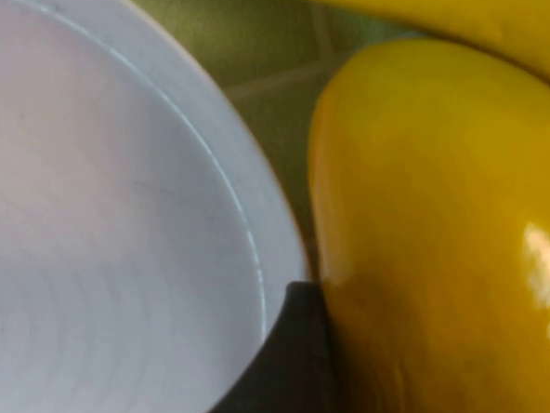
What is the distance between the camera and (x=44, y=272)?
0.134 m

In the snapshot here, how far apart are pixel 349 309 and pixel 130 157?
0.062m

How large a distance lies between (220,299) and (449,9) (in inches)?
3.18

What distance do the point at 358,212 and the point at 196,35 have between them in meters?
0.055

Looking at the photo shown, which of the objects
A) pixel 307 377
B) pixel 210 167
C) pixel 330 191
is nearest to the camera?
pixel 307 377

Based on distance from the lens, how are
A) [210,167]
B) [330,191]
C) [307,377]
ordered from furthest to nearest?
[210,167], [330,191], [307,377]

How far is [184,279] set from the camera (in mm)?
134

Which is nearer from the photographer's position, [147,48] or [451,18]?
[451,18]

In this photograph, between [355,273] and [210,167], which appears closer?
[355,273]

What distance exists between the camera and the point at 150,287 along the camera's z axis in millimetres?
135

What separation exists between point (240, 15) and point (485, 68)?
53mm

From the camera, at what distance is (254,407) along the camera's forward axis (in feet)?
0.219

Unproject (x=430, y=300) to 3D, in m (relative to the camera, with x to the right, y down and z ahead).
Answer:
(0.023, 0.014, 0.084)

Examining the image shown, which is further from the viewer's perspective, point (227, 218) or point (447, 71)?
point (227, 218)

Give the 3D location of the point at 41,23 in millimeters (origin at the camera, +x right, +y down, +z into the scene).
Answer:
(-48, -38, 118)

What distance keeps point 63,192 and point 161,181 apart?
0.073 feet

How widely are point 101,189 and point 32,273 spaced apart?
0.090 feet

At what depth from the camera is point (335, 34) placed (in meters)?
0.119

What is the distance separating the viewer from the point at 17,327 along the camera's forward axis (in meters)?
0.139

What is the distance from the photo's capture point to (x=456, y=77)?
3.50 inches

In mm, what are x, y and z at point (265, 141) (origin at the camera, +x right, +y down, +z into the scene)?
(-2, -14, 126)

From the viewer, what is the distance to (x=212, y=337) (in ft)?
0.453

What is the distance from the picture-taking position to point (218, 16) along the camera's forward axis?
11.9cm
